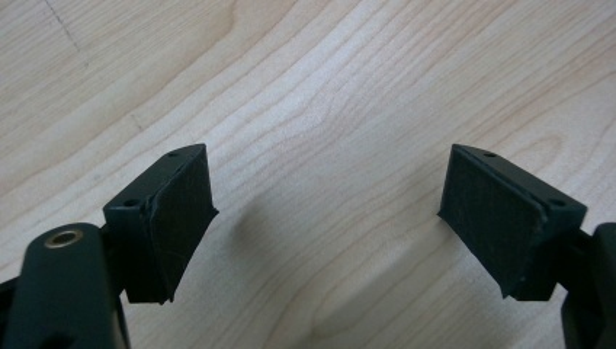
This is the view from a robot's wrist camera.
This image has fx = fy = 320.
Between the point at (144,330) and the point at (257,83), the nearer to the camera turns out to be the point at (144,330).
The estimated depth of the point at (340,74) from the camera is 4.9 inches.
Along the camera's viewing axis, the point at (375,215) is 4.2 inches out.
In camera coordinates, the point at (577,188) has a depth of 4.0 inches.
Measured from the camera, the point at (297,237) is 4.2 inches away.
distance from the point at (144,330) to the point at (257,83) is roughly 3.9 inches
